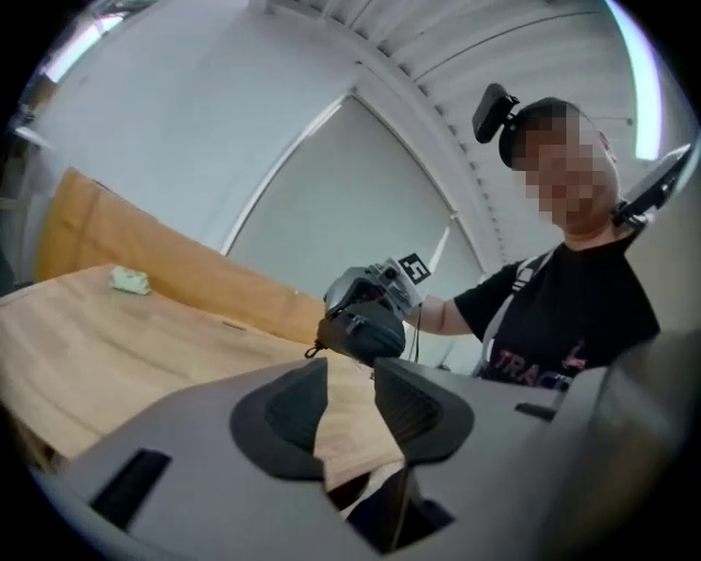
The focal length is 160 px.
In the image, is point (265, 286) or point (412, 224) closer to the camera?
point (265, 286)

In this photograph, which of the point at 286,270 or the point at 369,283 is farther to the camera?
the point at 286,270

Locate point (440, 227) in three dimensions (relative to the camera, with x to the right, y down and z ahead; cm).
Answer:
(101.2, -56.9, 168.6)

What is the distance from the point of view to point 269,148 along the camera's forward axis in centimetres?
66.3

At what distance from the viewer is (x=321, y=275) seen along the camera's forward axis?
1.104 metres

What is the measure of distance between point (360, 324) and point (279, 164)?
1.100 meters

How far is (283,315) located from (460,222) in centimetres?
223.4

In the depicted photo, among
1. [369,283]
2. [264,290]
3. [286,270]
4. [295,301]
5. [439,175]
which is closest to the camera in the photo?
[369,283]

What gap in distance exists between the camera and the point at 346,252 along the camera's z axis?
116.9 cm

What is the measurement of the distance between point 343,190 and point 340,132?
458mm

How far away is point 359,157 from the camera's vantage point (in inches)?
42.17

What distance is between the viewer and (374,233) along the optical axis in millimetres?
1252

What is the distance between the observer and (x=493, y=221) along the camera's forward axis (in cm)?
187.0

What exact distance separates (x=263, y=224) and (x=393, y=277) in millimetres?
898

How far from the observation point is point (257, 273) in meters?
0.753

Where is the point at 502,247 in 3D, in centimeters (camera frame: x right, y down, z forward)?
(254.8, -51.9, 218.8)

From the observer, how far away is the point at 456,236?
6.177ft
